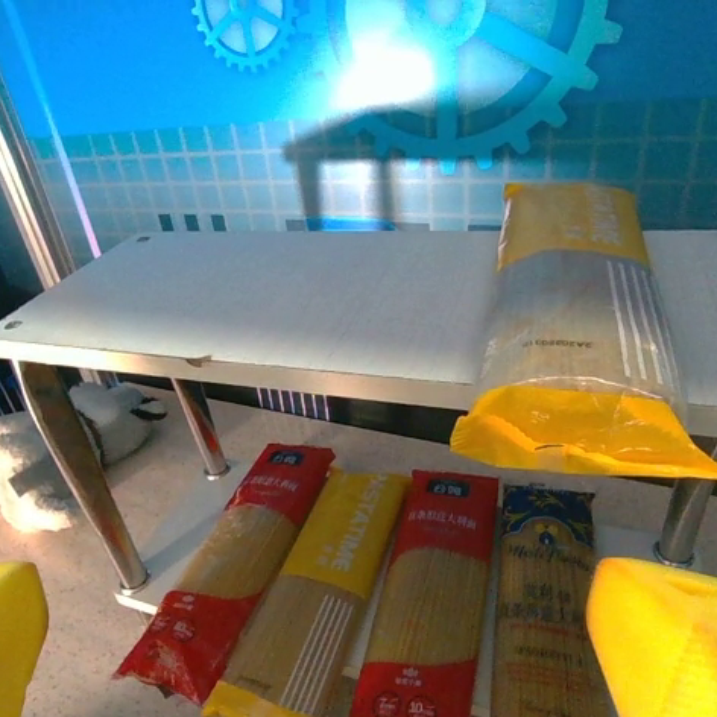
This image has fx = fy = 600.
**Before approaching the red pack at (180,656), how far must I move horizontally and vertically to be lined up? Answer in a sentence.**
100 mm to the left and 330 mm down should do it.

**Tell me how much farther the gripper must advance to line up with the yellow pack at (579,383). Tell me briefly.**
The yellow pack at (579,383): 130 mm.

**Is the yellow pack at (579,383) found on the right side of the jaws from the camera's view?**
yes

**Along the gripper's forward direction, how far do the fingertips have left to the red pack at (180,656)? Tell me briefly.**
Approx. 245 mm.

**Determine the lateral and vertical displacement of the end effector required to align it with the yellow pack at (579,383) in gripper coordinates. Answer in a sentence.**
In the gripper frame, pointing the fingers straight at the yellow pack at (579,383) calls for a shift of 101 mm to the right and 31 mm down.

